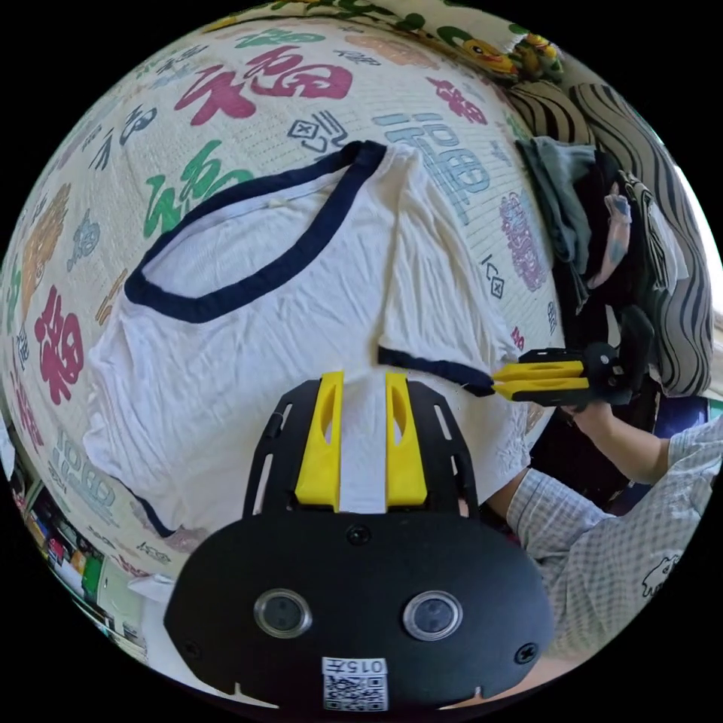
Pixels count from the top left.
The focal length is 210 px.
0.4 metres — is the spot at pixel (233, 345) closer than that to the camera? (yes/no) yes
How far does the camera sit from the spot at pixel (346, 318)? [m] 0.193 metres
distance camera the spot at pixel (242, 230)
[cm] 13.7 centimetres
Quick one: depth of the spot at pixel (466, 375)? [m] 0.251 metres
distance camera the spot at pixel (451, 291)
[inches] 8.9 inches
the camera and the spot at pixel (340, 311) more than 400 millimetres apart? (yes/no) no
